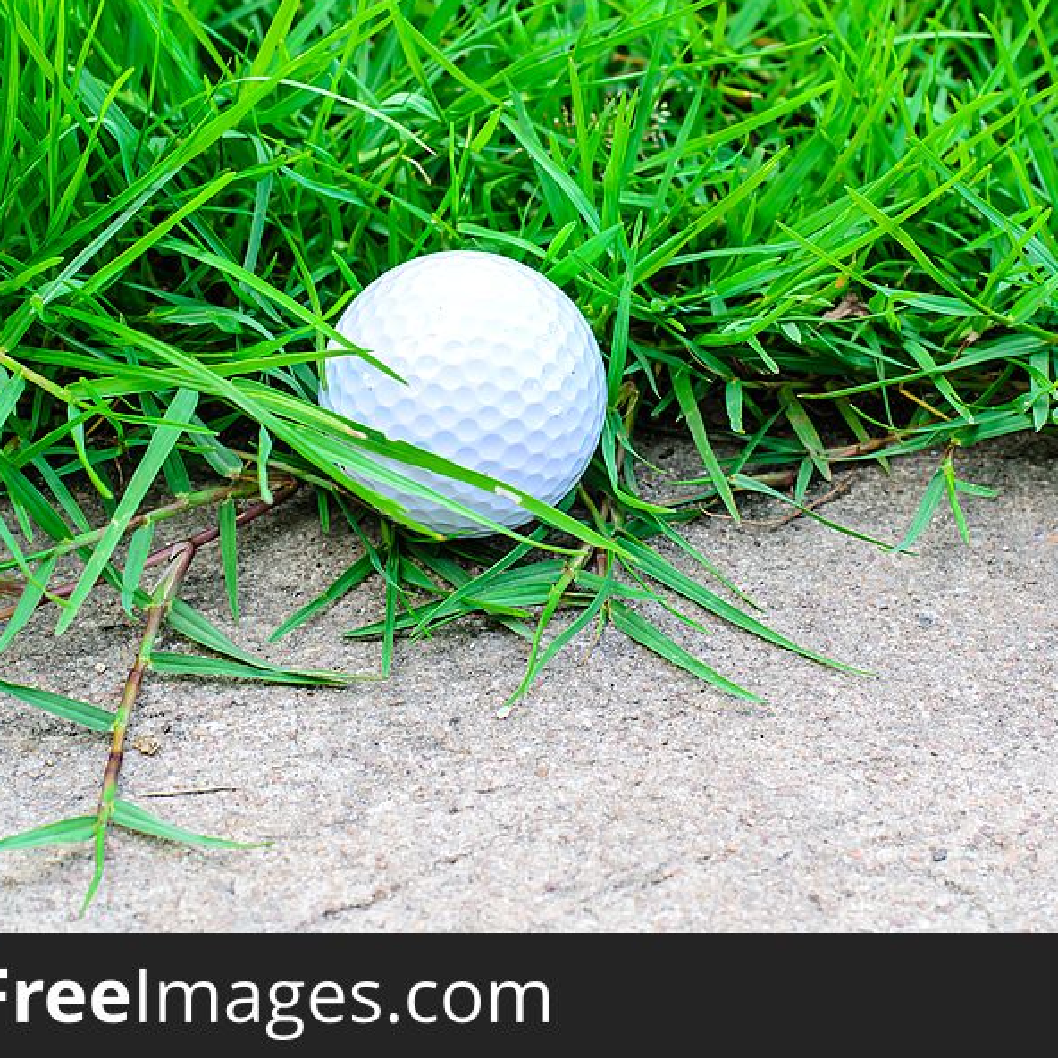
Jaw opening for the golf ball located at (474, 381) in centimeters? Tell me briefly.
Probably around 4.2 centimeters.
Range to the golf ball located at (474, 381) in centimeters? Answer in a sentence.
The camera is 36.2 centimeters from the golf ball located at (474, 381).
